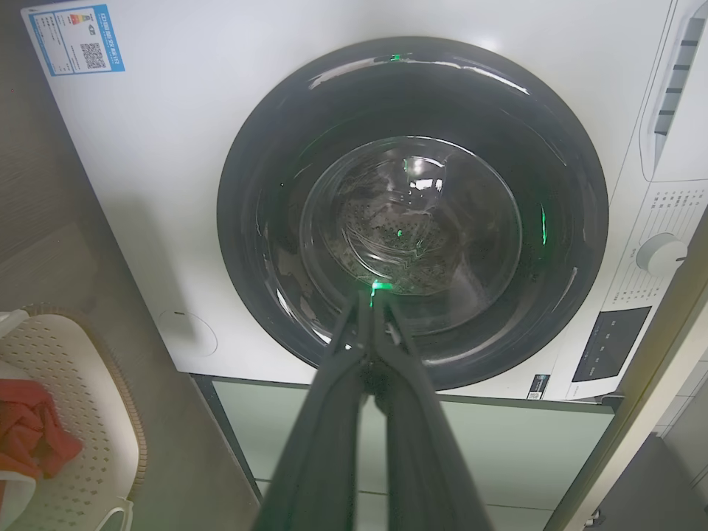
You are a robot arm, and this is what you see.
point (121, 35) depth (from camera) (meters): 0.41
point-to-point distance point (571, 412)–point (357, 102) (meters): 0.62
point (571, 412) depth (meters): 0.61
